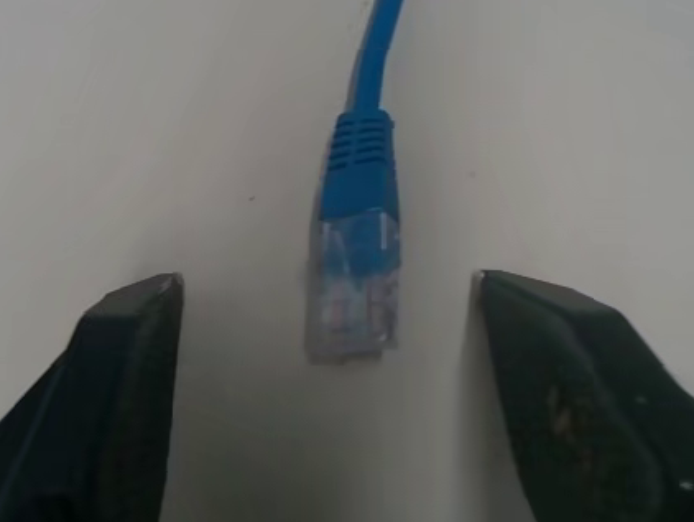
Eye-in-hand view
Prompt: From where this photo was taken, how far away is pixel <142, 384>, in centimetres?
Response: About 7.4 centimetres from the camera.

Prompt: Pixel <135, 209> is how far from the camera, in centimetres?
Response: It's about 10.9 centimetres away.

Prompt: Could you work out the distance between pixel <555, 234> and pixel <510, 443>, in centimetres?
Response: It comes to 3.4 centimetres.

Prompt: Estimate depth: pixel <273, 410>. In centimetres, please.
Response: Somewhere near 9.5 centimetres.

